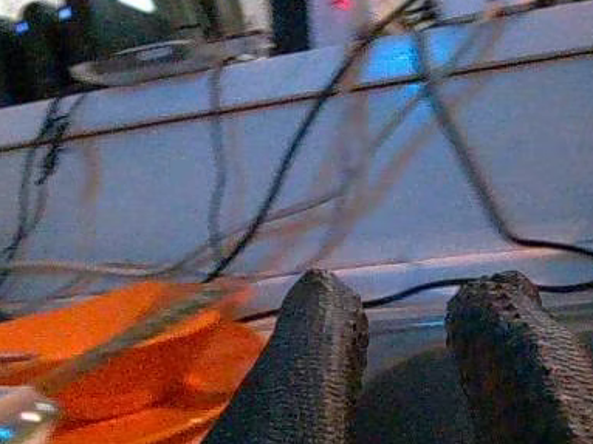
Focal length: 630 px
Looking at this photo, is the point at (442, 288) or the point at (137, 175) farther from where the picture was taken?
The point at (137, 175)

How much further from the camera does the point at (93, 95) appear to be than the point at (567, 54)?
~129 millimetres

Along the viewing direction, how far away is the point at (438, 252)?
~534 millimetres

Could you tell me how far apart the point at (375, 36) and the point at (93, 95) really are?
~265 millimetres

